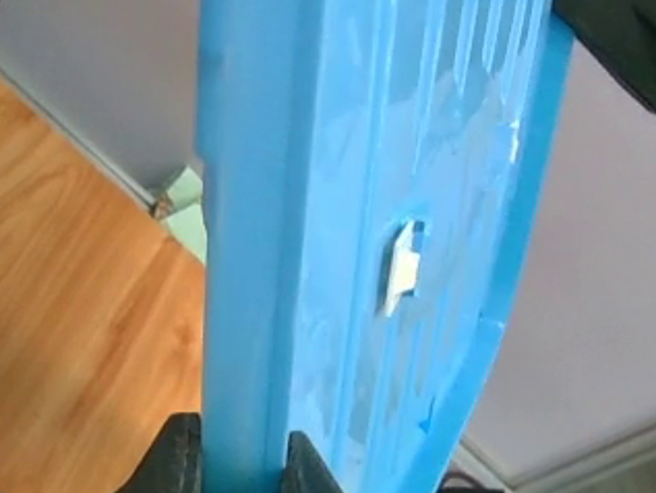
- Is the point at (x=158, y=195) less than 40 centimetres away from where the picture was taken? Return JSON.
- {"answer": false}
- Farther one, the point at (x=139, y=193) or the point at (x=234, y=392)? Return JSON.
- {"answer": "point at (x=139, y=193)"}
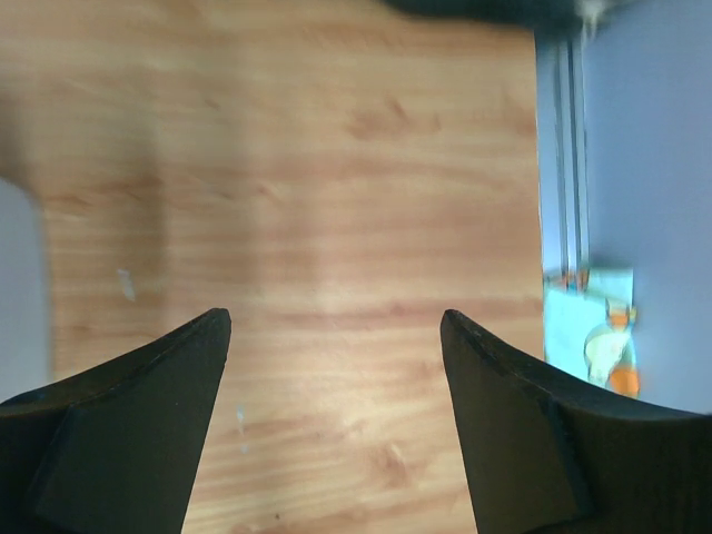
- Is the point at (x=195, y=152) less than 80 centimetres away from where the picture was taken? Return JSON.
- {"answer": true}
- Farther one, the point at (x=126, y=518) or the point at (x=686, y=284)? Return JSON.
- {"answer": "point at (x=686, y=284)"}
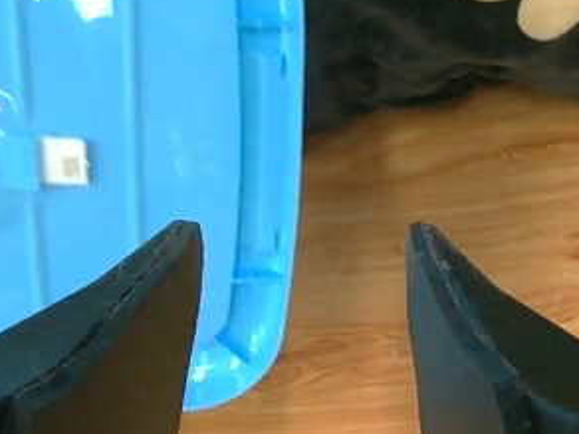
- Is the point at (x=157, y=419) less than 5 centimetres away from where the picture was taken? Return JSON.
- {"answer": false}
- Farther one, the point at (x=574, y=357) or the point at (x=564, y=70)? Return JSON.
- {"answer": "point at (x=564, y=70)"}
